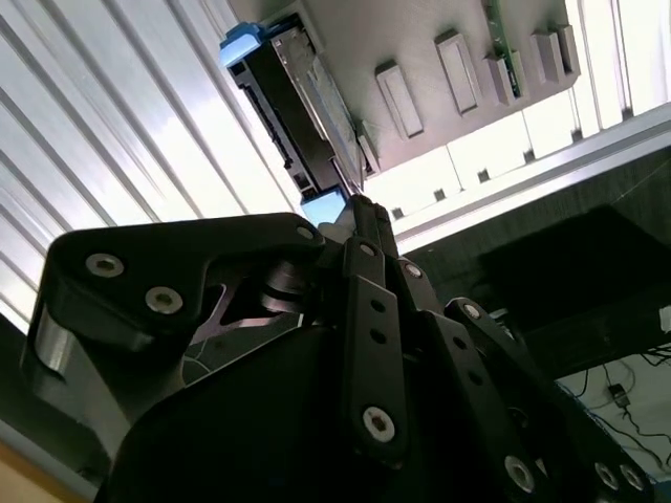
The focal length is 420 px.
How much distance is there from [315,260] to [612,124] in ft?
1.084

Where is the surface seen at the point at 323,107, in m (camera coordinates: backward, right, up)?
(-0.207, -0.006, 0.071)

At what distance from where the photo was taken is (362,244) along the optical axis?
125 millimetres

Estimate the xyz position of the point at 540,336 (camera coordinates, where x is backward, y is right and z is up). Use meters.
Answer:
(-1.020, 0.509, -0.217)

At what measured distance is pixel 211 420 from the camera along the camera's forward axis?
6.2cm

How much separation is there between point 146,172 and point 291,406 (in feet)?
1.103

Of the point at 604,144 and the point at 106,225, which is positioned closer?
the point at 604,144

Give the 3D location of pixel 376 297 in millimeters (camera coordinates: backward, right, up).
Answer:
(-97, 10, -11)

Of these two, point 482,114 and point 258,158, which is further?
point 258,158

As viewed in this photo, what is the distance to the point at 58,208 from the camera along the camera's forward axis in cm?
37.0

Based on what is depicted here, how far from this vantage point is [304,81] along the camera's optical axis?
0.189 meters

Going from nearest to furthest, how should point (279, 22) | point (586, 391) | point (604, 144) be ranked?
point (279, 22) → point (604, 144) → point (586, 391)

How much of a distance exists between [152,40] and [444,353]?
318 mm

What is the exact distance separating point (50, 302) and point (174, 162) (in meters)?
0.301

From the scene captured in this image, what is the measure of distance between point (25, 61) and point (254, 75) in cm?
25.3

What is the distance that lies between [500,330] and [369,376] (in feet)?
0.197

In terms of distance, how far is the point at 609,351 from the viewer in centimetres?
103.5

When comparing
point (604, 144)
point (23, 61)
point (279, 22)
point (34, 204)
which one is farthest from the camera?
point (34, 204)

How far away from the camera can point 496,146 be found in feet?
1.115

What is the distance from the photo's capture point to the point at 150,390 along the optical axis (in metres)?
0.071

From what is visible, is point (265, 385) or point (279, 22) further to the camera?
point (279, 22)

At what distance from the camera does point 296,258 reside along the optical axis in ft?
0.358

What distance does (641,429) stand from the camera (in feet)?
5.481
